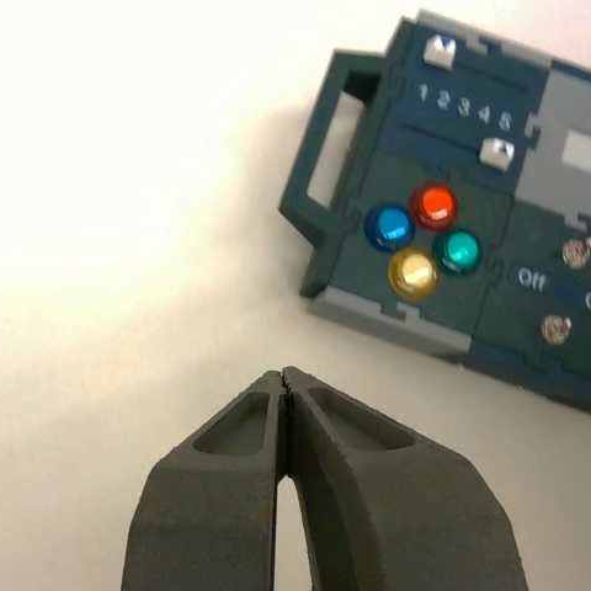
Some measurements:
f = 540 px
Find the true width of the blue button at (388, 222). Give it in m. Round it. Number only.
0.03
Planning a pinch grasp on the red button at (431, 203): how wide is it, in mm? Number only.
30
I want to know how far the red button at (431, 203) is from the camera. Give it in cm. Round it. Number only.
34
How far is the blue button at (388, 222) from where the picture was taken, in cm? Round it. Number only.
34
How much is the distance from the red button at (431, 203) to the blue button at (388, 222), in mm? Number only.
32
